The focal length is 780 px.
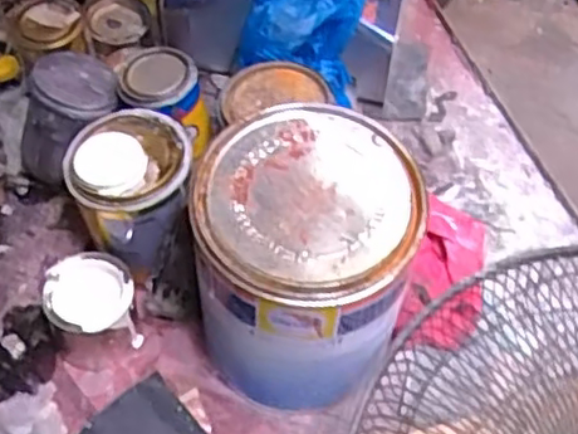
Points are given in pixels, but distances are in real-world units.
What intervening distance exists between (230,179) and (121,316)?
0.623 feet

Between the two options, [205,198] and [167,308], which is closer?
[205,198]

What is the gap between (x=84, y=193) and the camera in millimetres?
638

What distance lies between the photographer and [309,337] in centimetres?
54.0

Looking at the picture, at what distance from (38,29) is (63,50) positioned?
52 millimetres

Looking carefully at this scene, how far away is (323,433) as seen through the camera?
2.189ft

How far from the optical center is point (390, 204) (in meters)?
0.534

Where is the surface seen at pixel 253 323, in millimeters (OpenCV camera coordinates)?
(-23, 70, 541)

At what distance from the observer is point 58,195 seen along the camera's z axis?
78.9 cm

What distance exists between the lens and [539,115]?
1792 millimetres

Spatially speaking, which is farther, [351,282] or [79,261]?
[79,261]

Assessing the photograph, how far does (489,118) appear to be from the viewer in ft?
2.786

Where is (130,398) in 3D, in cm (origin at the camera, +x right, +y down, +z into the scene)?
(-12.4, 13.9, 64.2)

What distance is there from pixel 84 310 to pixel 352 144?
263 millimetres

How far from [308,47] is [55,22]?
24.5cm

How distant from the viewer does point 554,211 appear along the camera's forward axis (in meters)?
0.765

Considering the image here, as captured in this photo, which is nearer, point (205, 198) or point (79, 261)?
point (205, 198)

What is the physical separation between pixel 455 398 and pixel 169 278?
0.253 metres

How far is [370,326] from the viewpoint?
553 millimetres

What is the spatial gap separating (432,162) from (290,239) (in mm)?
332

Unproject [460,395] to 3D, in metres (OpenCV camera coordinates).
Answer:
(0.139, 0.142, 0.651)
